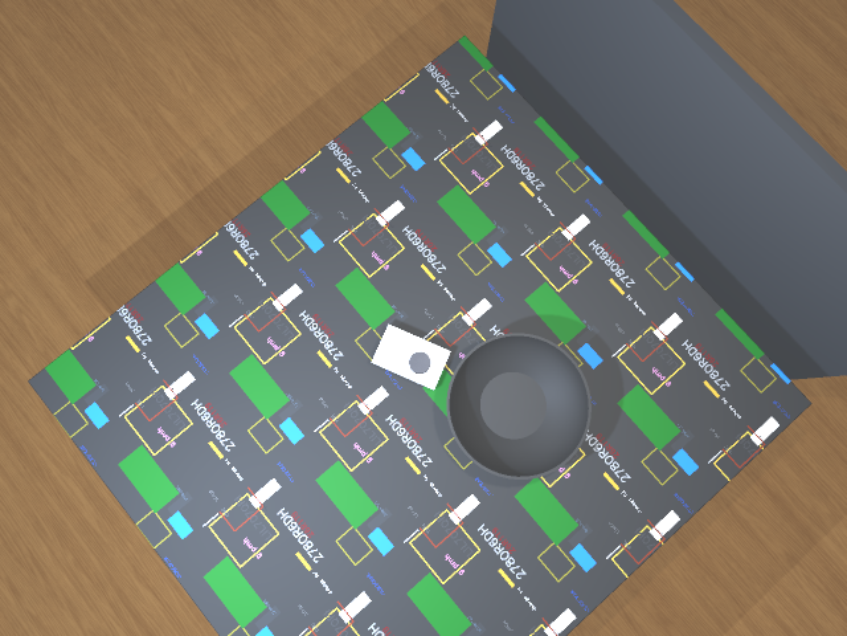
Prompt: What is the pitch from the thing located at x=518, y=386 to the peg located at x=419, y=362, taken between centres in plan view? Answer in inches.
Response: 6.2 inches.

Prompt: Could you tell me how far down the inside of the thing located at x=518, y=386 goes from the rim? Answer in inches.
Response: 2.2 inches.

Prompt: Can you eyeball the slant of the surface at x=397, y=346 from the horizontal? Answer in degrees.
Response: 0°.

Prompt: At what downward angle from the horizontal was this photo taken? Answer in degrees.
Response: 81°.

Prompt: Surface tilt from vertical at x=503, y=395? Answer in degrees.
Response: 90°.

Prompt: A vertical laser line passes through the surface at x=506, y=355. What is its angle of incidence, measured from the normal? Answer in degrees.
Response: 39°.

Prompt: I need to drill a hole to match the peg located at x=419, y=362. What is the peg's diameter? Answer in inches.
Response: 1.3 inches.

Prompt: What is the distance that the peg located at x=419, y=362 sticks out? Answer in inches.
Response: 1.1 inches.

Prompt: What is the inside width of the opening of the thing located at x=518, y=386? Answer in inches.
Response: 8.0 inches.

